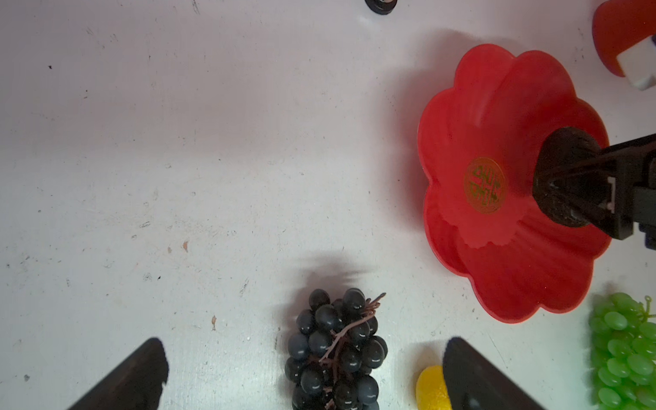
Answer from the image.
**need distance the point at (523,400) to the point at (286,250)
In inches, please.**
8

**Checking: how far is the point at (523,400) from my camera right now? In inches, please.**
3

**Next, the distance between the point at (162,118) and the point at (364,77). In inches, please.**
8

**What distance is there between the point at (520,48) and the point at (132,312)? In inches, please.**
20

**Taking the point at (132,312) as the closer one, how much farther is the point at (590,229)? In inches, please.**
5

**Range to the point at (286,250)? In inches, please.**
10

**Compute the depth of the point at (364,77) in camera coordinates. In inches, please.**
12

